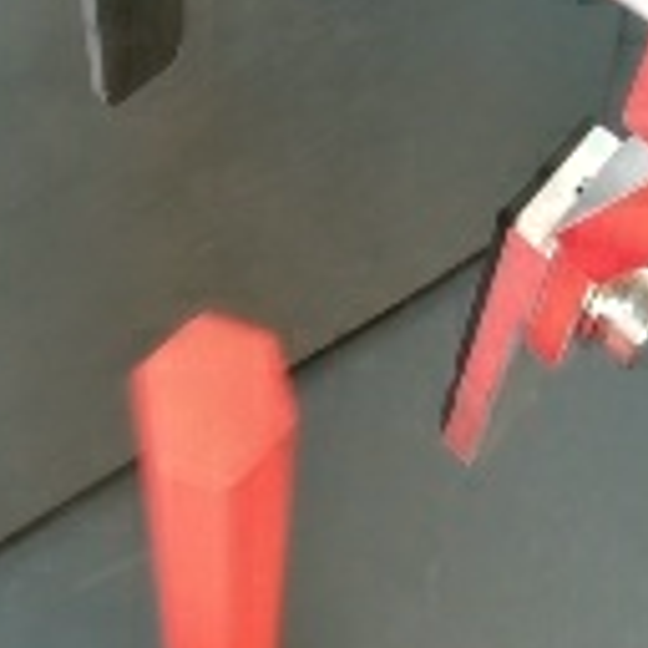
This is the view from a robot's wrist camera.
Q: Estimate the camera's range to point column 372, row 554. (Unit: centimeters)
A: 31.7
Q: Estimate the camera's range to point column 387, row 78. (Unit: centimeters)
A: 36.5
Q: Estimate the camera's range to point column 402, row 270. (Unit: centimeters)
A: 37.6
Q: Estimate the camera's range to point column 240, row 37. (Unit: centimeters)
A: 33.1
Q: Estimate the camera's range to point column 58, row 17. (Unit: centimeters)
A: 29.5
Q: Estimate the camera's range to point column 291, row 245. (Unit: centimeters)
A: 34.8
